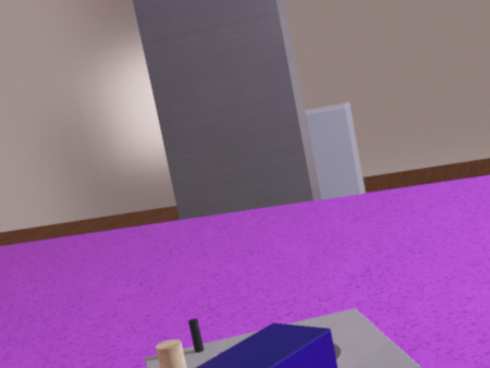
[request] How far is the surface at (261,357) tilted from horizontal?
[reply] 0°
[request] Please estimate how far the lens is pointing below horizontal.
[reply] 9°
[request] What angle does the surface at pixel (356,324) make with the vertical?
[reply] 90°
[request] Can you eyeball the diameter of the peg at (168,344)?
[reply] 0.010 meters
